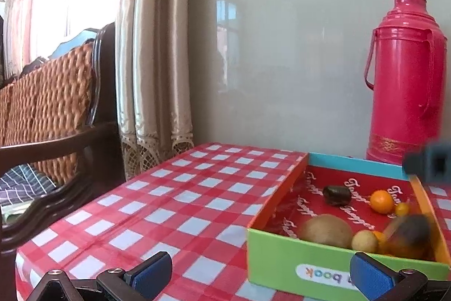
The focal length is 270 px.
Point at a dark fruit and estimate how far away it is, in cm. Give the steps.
Position in the image: (337, 195)
Endpoints: (323, 196), (352, 196)
Span in pixels = 352 - 323 = 29 px
Real span ≈ 3.9 cm
Depth = focal length × real span / span in pixels = 270 × 3.9 / 29 = 36.3 cm
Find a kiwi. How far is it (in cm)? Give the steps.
Position in the image: (326, 231)
Endpoints: (302, 225), (352, 234)
Span in pixels = √((352 - 302)² + (234 - 225)²) = 51 px
Real span ≈ 4.8 cm
Depth = focal length × real span / span in pixels = 270 × 4.8 / 51 = 25.4 cm
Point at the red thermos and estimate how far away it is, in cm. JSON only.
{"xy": [406, 83], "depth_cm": 38.1}
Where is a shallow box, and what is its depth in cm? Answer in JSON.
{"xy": [338, 274], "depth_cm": 18.8}
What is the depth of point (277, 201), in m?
0.281
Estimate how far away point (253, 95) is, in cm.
64.4
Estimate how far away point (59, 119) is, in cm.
68.9
